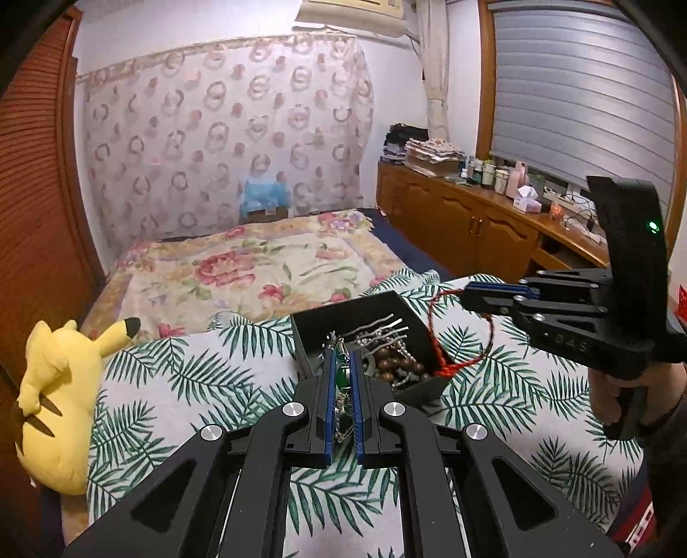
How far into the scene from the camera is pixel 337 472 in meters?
0.194

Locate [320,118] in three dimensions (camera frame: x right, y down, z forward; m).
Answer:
(-0.173, -1.328, 1.703)

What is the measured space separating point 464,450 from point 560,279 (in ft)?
0.607

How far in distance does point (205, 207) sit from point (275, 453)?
2093 mm

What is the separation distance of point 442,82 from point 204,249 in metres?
2.082

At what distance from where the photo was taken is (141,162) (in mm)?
1322

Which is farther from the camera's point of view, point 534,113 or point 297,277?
point 534,113

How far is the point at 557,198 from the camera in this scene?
111.5cm

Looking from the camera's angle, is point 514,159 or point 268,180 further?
point 268,180

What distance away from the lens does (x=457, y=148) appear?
5.106 feet

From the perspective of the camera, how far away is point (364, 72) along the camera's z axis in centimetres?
156.8

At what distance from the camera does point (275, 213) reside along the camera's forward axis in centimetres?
180.0

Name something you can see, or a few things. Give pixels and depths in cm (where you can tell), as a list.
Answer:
- flowered bedspread [257, 266]: 102.4 cm
- black open box [309, 338]: 29.4 cm
- green-stone chain necklace [343, 379]
- wooden cabinet [472, 223]: 136.7 cm
- yellow plush toy [59, 386]

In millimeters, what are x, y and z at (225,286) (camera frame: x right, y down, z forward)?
(-431, -20, 902)

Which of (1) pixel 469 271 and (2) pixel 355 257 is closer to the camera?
(2) pixel 355 257

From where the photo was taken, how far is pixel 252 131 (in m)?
1.593

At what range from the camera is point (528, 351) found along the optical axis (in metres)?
0.305

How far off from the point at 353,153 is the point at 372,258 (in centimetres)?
130.2
